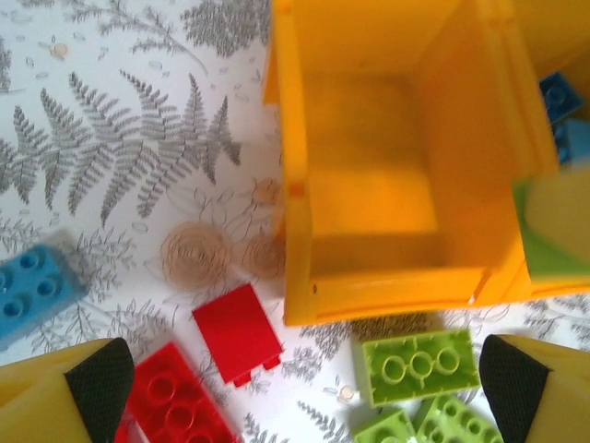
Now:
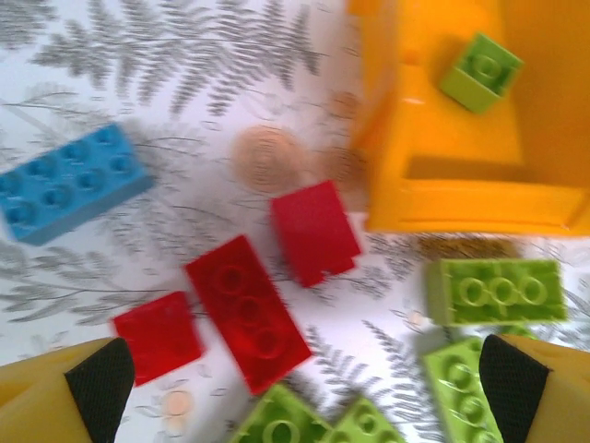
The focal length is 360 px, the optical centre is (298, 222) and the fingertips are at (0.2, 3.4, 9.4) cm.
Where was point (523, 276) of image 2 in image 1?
[439, 347]
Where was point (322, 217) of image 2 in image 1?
[243, 319]
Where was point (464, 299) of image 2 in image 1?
[385, 377]
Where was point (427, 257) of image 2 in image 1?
[354, 331]
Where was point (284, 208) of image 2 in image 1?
[207, 314]
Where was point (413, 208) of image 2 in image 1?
[326, 303]
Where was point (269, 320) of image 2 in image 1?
[200, 424]
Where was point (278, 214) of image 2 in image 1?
[202, 321]
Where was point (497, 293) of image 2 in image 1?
[415, 368]
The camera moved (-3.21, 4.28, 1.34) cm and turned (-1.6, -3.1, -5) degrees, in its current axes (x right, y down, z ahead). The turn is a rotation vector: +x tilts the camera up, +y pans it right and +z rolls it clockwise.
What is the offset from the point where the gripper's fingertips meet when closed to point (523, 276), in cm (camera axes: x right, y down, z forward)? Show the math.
In image 1: (439, 347)
Lens distortion: small
Corrected for the turn = (439, 347) rotated by (1.6, 3.1, 5) degrees = (449, 351)
Parallax in y = 351 − 276 = 75 px
Pixels from centre = 351 − 222 = 129 px
Depth = (focal length × move down − pixels from centre × move ahead) ÷ parallax = (360 × 4.28 − 129 × 1.34) ÷ 75 = (1540.8 − 172.86) ÷ 75 = 1367.94 ÷ 75 = 18.2 cm
Right of the camera ≈ 11.5 cm
Down from the camera ≈ 2.8 cm
Offset = (right, down, depth) − fingertips = (11.5, 2.8, 18.2) − (0.2, 3.4, 9.4) = (11.3, -0.6, 8.8) cm
Between the fingers? no
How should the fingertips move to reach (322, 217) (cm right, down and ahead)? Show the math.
In image 1: (243, 319)
Lens distortion: small
Corrected for the turn = (243, 319) rotated by (1.6, 3.1, 5) degrees = (255, 303)
Parallax in y = 303 − 217 = 86 px
Pixels from centre = 303 − 222 = 81 px
Depth = (focal length × move down − pixels from centre × move ahead) ÷ parallax = (360 × 4.28 − 81 × 1.34) ÷ 86 = (1540.8 − 108.54) ÷ 86 = 1432.26 ÷ 86 = 16.7 cm
Right of the camera = (x − centre x) × depth ÷ focal length = (322 − 298) × 16.7 ÷ 360 = 1.1 cm
Down from the camera = (y − centre y) × depth ÷ focal length = (217 − 222) × 16.7 ÷ 360 = -0.2 cm
Offset = (right, down, depth) − fingertips = (1.1, -0.2, 16.7) − (0.2, 3.4, 9.4) = (0.9, -3.6, 7.3) cm
Between the fingers? no
